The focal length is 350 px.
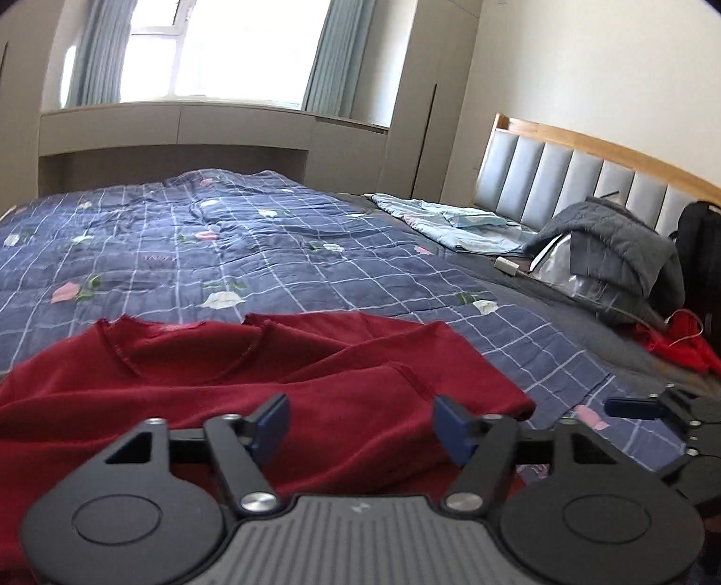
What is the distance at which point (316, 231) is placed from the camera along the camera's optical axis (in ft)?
2.061

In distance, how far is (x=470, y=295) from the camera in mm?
482

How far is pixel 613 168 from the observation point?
43.36 inches

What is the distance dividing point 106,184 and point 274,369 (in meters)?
1.746

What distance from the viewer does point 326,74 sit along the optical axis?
76.12 inches

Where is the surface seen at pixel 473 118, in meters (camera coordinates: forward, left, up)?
(1.950, -0.713, 1.123)

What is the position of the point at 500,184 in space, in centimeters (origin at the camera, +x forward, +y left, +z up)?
(160.5, -69.9, 55.5)

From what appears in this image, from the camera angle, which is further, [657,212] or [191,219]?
[657,212]

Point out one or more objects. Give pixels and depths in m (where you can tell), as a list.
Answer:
- blue checked quilt (274,254): 0.498 m
- dark red garment (245,381)

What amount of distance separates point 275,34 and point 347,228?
1.905 m

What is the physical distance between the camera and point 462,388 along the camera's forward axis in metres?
0.233

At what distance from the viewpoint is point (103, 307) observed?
0.303 meters

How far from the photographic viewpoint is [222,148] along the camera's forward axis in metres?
1.557

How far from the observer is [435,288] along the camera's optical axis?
1.570 ft

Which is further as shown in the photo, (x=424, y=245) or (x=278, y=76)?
(x=278, y=76)

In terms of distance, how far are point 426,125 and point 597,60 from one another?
3.737 ft

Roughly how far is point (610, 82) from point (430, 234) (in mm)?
1365

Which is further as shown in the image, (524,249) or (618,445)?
(524,249)
